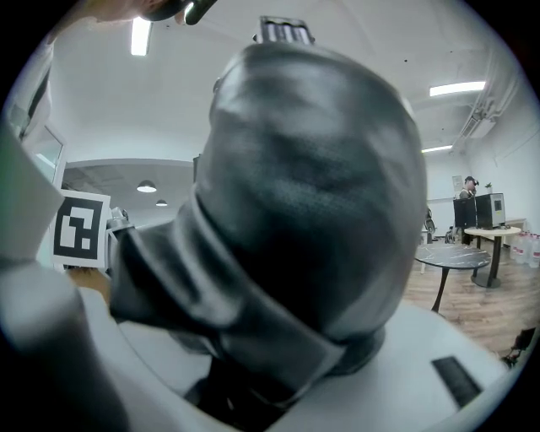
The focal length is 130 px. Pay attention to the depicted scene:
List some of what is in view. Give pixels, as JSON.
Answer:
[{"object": "umbrella", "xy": [313, 210]}]

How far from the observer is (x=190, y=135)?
1752mm

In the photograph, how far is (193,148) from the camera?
70.80 inches

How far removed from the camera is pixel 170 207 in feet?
14.257

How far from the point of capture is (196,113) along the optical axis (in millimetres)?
1759

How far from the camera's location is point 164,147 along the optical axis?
1.472 meters

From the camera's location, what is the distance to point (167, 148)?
1.500 meters

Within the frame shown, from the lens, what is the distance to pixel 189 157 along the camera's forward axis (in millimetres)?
1740

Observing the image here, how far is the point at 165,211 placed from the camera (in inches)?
165.08
